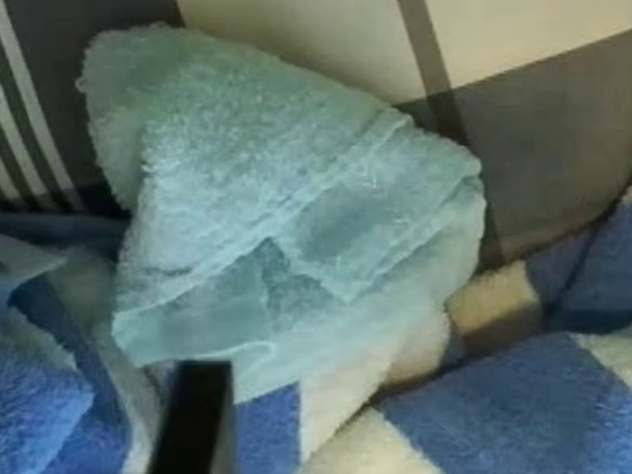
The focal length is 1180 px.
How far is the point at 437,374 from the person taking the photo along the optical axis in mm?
459

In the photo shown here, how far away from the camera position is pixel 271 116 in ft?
1.278

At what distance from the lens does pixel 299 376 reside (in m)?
0.423

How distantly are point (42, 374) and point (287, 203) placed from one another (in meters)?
0.096

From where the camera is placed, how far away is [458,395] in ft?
1.422

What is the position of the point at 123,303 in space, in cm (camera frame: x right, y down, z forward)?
(-6.7, 2.4, 41.5)

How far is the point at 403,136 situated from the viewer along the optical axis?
41.0cm

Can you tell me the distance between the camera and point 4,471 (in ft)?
1.169

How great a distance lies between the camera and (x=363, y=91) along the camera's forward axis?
0.428 meters

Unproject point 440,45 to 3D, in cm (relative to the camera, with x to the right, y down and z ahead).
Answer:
(4.5, -6.9, 42.6)

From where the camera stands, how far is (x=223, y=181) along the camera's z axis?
38.5cm

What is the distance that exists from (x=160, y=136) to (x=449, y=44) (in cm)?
11.5

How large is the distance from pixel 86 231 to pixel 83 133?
0.039 metres

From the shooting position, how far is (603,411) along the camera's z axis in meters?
0.407

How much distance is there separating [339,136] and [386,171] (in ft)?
0.071

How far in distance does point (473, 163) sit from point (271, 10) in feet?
0.298

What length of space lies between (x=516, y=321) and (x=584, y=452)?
0.257 feet

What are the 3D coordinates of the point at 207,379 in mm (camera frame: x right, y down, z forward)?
(-14, 18, 147)
